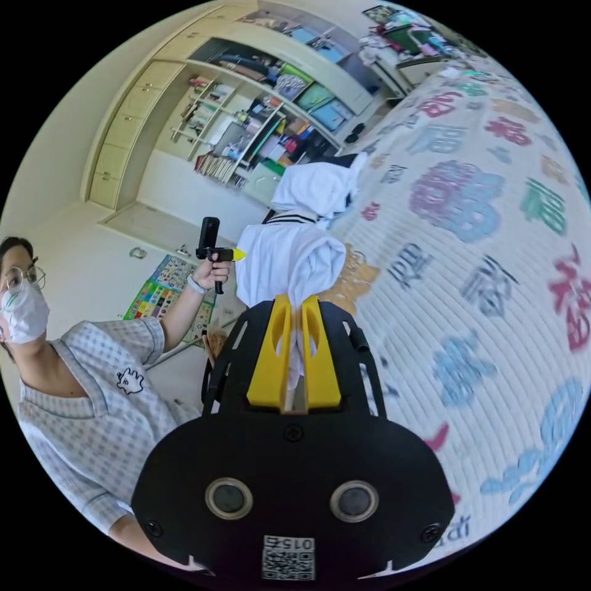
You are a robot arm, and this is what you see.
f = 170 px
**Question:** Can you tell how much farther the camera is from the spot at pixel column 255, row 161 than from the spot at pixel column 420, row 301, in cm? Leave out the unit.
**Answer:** 164.5

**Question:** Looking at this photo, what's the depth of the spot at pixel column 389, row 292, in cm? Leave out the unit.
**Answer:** 22.7

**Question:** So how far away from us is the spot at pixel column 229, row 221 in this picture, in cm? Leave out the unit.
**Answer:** 254.0

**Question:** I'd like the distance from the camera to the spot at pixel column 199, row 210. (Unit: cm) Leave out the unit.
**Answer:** 227.3

